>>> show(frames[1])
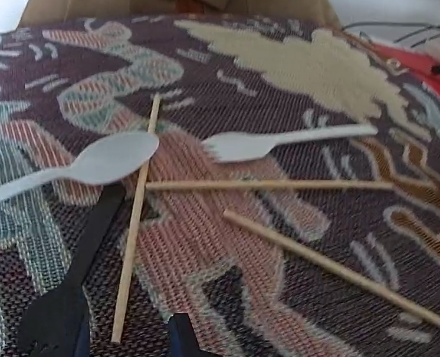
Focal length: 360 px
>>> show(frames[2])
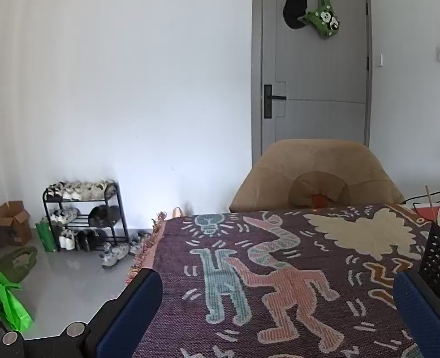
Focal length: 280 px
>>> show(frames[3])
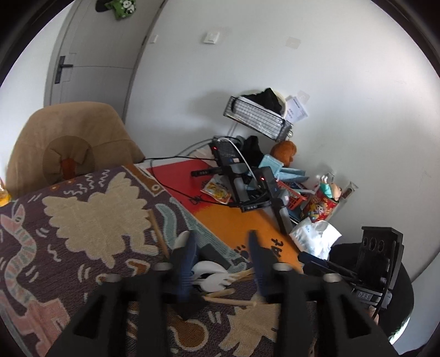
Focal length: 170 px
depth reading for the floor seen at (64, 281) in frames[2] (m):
1.600
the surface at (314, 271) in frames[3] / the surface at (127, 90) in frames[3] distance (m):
1.834
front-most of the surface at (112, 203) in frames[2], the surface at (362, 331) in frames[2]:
surface at (362, 331) in frames[2]
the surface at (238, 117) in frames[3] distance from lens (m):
0.632
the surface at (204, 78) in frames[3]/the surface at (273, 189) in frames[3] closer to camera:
surface at (273, 189) in frames[3]
